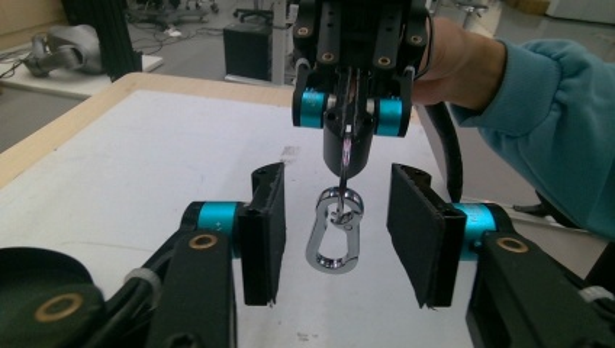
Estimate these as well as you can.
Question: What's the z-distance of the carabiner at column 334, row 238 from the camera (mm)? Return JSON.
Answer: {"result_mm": 324}

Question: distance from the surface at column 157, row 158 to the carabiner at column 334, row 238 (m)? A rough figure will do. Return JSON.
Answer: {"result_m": 0.25}

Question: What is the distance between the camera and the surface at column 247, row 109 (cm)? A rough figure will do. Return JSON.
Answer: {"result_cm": 52}

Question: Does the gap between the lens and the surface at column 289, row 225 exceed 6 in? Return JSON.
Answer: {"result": true}

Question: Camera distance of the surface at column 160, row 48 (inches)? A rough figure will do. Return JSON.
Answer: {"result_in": 100}

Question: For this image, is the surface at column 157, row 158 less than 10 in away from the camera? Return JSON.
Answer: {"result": false}

